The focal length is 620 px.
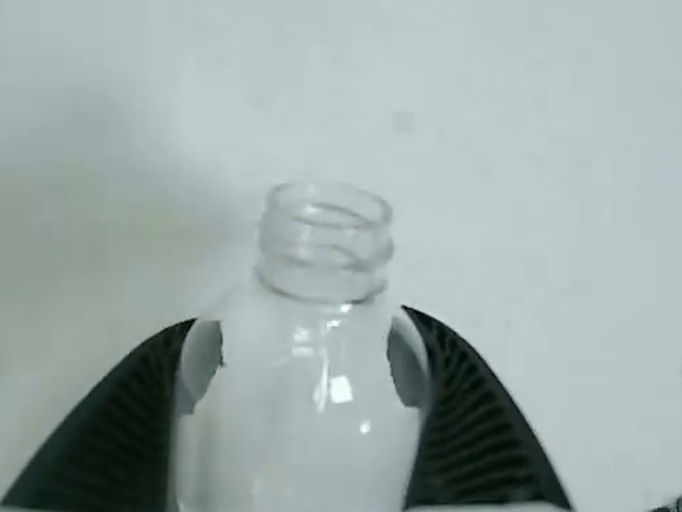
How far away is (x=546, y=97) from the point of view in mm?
177

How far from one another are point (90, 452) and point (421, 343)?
61 mm

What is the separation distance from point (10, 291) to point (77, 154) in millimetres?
35

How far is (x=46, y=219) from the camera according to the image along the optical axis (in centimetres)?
13.7

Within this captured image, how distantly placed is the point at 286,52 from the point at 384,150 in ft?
0.116

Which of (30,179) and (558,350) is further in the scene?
(558,350)

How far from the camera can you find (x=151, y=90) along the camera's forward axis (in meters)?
0.139

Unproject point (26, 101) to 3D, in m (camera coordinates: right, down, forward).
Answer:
(-0.067, -0.033, 0.131)

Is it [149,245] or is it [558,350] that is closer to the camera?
[149,245]

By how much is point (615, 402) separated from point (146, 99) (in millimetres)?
180

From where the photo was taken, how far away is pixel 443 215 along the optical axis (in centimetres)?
17.4

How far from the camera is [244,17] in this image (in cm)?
14.2

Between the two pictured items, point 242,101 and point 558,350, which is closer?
point 242,101

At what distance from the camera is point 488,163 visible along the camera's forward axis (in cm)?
17.5

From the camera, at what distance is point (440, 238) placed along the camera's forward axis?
17.6 cm

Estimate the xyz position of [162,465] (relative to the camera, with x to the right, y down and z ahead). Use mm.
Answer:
(-26, 31, 90)

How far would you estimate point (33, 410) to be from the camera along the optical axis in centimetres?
14.7
